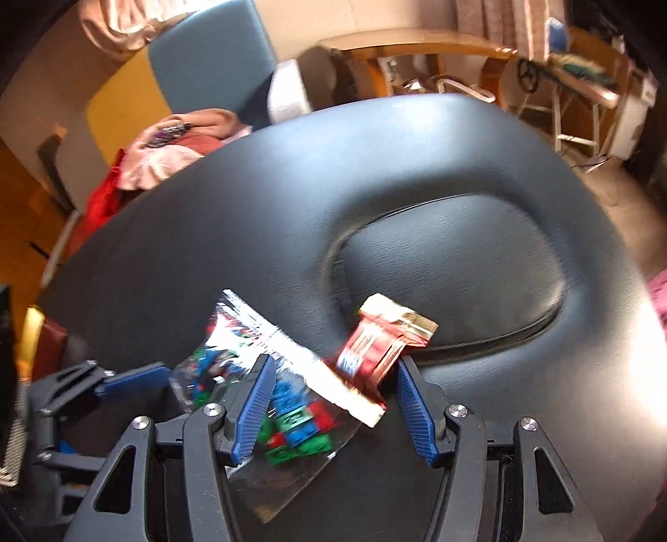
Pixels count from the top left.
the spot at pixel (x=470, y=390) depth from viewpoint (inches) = 4.3
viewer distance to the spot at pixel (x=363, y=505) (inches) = 3.7
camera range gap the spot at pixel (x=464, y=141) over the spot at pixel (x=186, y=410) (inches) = 2.1
